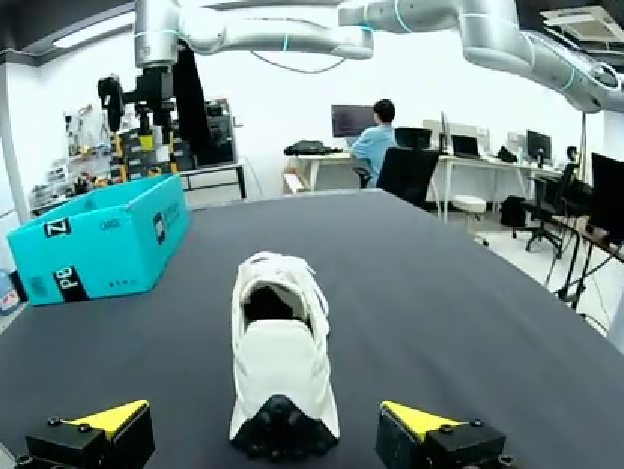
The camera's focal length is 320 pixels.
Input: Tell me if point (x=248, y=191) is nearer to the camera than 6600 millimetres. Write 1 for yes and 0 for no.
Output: 1
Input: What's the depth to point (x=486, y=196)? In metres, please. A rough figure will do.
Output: about 3.66 metres
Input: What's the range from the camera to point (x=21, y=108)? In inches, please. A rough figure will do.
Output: about 86 inches
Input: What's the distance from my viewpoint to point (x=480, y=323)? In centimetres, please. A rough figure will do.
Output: about 37 centimetres
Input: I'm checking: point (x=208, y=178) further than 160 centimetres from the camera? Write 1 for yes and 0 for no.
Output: 1
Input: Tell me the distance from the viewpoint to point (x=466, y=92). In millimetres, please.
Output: about 3353 millimetres
